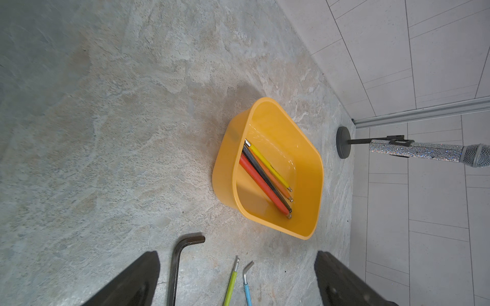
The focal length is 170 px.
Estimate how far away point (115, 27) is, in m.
0.174
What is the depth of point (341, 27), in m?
0.422
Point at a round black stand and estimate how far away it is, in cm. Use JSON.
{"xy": [342, 132], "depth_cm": 61.2}
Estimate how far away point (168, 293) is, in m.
0.202
